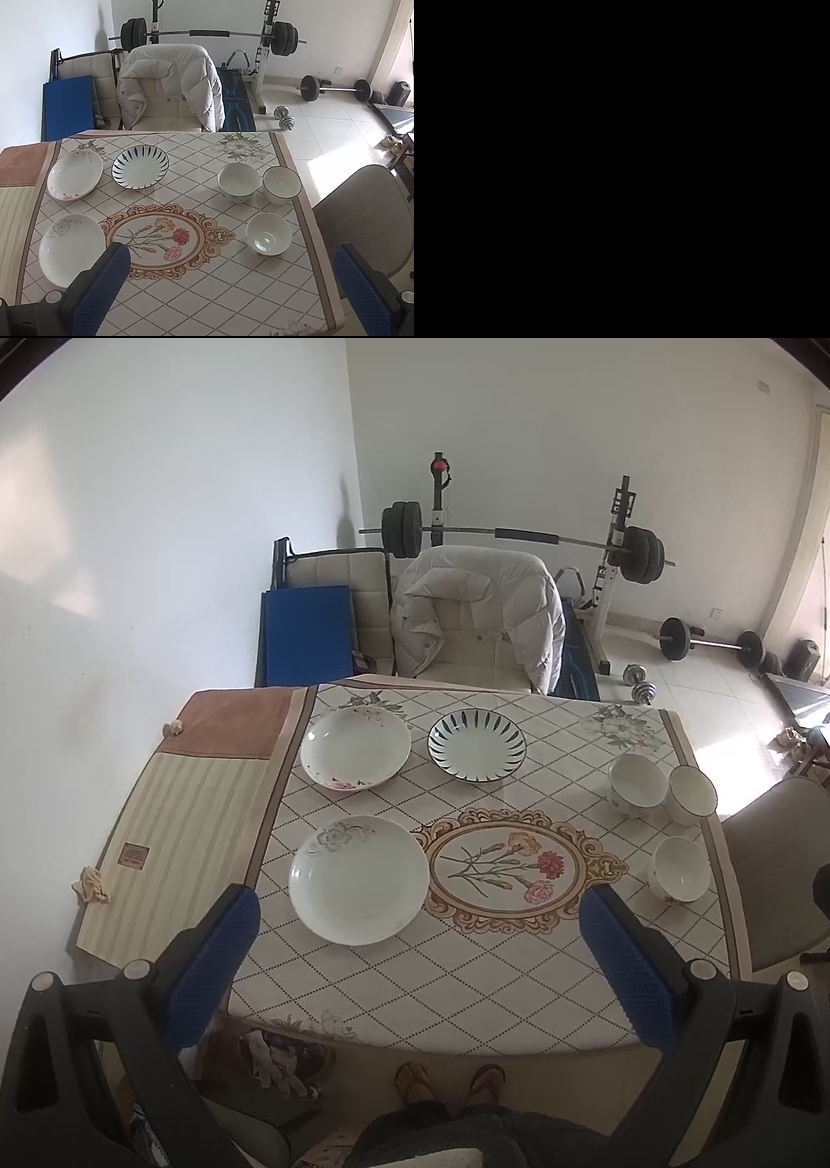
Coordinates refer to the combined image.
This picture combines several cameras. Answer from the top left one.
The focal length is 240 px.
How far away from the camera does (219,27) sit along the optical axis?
6.918 ft

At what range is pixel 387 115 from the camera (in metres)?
2.23

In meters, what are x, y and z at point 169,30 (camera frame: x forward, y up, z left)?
(2.114, 1.344, 0.390)

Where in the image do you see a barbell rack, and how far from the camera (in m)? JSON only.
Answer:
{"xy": [209, 34], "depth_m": 1.849}

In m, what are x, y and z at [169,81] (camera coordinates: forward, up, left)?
(1.254, 0.467, 0.208)

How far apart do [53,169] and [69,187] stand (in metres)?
0.11

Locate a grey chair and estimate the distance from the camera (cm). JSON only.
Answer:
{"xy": [363, 218], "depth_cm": 65.3}

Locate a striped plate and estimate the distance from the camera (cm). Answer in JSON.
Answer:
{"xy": [141, 166], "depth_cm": 76.0}

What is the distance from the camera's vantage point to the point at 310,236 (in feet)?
1.98

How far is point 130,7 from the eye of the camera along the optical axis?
6.219ft

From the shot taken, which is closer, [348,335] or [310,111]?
[348,335]

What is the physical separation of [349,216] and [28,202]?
3.581 ft

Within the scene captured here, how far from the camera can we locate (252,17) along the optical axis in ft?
6.61

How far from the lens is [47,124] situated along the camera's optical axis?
114.4 centimetres

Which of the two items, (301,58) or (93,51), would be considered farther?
(301,58)

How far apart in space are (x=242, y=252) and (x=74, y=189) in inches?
21.43

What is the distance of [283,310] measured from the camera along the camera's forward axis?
1.551 ft

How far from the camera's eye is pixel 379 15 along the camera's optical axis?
1807 mm

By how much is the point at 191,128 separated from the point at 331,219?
87.7 centimetres

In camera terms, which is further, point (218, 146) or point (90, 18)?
point (90, 18)
